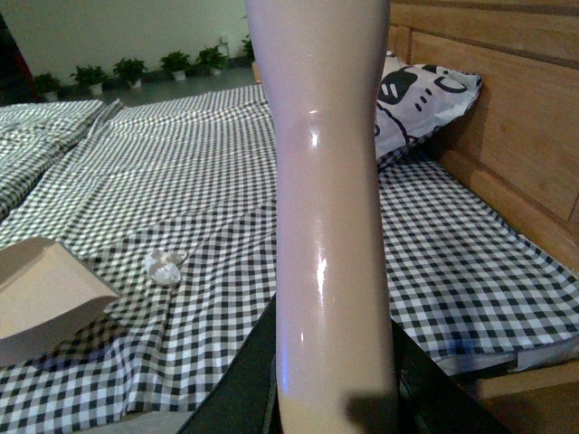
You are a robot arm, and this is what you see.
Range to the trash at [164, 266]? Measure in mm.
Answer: Somewhere near 593 mm.
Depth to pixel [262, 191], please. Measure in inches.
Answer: I'd estimate 32.1 in.
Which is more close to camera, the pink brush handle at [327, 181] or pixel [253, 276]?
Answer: The pink brush handle at [327, 181], I think.
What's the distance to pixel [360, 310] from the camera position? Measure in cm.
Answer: The camera is 7.2 cm from pixel [360, 310].
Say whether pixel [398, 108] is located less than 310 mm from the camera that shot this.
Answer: Nope.
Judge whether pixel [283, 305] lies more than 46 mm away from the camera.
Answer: Yep.
